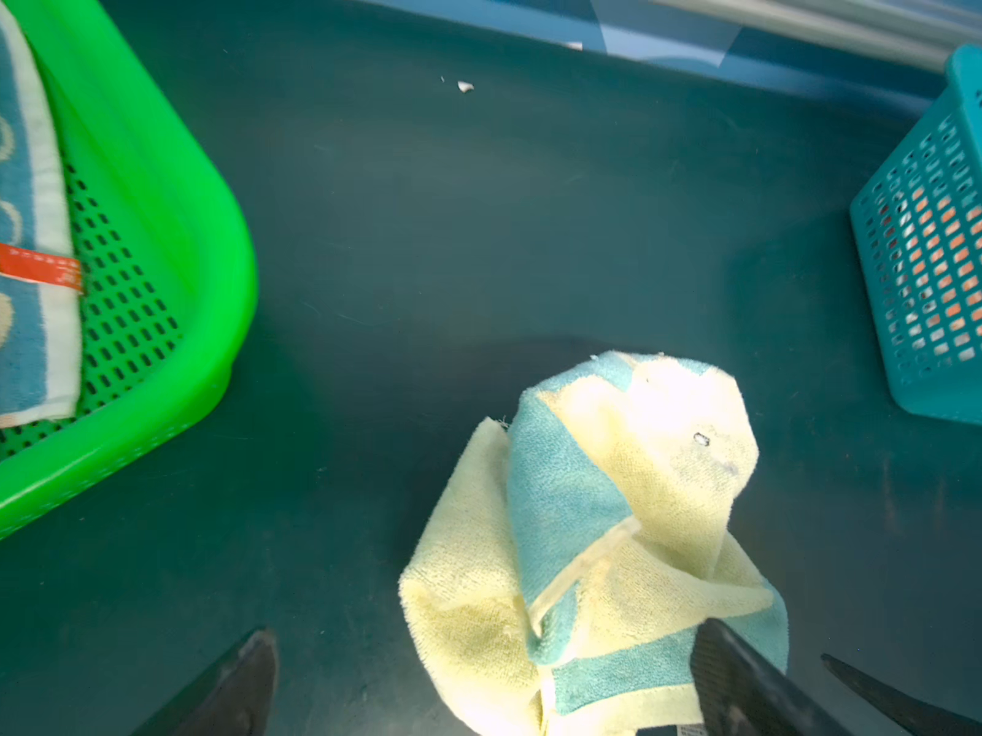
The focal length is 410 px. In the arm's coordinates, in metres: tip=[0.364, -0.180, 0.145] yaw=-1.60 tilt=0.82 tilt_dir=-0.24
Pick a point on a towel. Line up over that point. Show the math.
Towel: at (603, 509)
Going straight down, the gripper lands at: (432, 586)
Error right in the image ≈ 0.074 m
Error up in the image ≈ 0.030 m
Image right, in the arm's axes = (cos(yaw), sin(yaw)) = (cos(-1.60), sin(-1.60)) = (-0.029, -1.000)
Image up, in the arm's axes = (-sin(yaw), cos(yaw)) = (1.000, -0.029)
Move = error right × image right + error up × image up = 0.074 × (-0.029, -1.000) + 0.030 × (1.000, -0.029) = (0.028, -0.075) m
Goal = tip + move = (0.364, -0.180) + (0.028, -0.075) = (0.392, -0.255) m
Length of the move = √(0.028² + (-0.075)²) = 0.080 m
Already lined up (within 0.02 m)? 0.080 ≥ 0.02, so no
